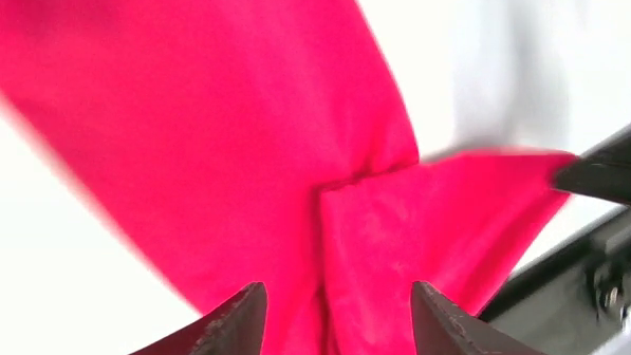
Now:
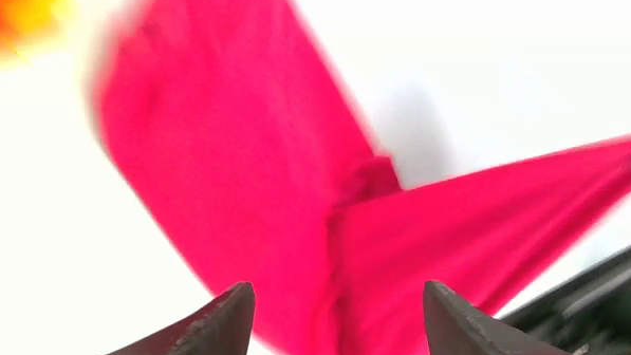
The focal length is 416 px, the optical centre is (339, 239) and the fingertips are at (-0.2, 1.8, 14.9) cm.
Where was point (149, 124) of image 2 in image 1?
[46, 37]
